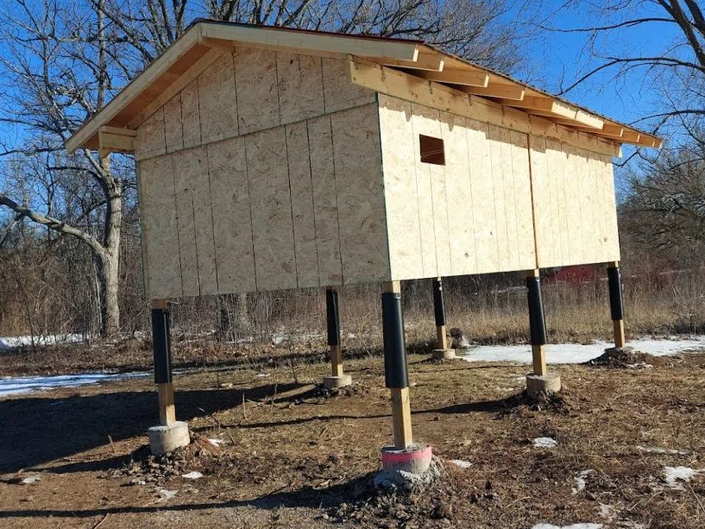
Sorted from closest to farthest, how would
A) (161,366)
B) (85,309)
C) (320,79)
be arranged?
1. (320,79)
2. (161,366)
3. (85,309)

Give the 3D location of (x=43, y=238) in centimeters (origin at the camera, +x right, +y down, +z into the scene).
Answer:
(-1185, -100, 2401)

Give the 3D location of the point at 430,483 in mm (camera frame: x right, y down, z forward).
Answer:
(535, 1500, 4207)

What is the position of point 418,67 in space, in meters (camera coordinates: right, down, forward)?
(0.49, -1.44, 4.48)

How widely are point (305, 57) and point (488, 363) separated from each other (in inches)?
241

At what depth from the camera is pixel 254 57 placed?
527cm

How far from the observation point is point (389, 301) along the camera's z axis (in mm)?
4504

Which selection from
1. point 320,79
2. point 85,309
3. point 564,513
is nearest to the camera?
point 564,513

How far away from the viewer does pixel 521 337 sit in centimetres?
1221

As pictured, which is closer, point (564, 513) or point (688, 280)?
point (564, 513)

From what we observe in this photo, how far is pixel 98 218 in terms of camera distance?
23031 mm

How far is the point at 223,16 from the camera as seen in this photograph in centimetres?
1559

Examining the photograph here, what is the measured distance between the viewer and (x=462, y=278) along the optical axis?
23969 mm

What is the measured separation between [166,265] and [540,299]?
3.94m

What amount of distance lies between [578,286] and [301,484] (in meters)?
15.8

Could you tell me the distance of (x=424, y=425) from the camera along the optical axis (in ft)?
20.0

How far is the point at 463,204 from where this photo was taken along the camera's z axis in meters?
5.47

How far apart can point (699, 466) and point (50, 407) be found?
7.92 metres

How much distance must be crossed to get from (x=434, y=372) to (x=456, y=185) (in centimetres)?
418

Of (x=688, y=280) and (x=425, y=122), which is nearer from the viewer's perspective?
(x=425, y=122)

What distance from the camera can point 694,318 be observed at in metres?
12.0

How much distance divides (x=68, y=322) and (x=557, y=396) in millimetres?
13039
